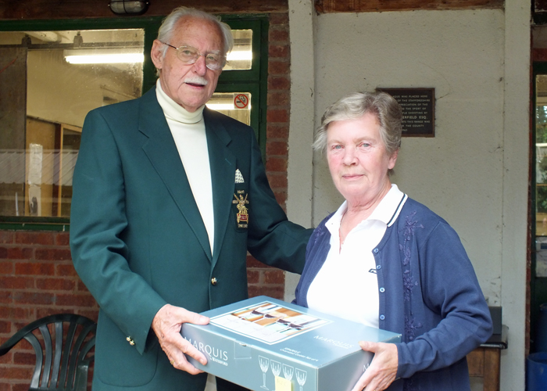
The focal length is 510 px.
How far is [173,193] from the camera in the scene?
202cm

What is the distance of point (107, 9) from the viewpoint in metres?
3.80

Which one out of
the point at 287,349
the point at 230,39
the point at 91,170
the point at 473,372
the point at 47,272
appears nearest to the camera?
the point at 287,349

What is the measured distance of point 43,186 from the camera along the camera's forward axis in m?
3.90

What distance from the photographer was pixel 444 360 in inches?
58.0

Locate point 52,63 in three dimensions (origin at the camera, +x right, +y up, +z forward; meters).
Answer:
(-1.70, 1.01, 3.93)

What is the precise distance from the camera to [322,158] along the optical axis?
11.6 ft

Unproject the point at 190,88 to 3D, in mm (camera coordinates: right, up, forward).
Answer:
(-349, 447, 2143)

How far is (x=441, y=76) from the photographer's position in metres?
3.51

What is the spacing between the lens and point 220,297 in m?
2.07

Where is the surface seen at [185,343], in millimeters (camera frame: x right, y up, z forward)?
(-276, -465, 1604)

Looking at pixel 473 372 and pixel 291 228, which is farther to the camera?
pixel 473 372

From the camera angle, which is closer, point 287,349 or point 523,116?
point 287,349

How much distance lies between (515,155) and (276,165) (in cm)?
160

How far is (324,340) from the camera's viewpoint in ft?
4.62

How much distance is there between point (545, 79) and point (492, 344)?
2.09 m

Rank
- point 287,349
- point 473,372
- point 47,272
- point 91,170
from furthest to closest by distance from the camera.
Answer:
point 47,272, point 473,372, point 91,170, point 287,349

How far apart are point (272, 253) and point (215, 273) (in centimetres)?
44

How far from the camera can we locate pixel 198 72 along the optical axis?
215cm

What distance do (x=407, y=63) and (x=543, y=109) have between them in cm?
123

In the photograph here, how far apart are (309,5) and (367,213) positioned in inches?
83.1

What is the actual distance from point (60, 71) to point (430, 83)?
2745mm

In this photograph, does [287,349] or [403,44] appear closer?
[287,349]
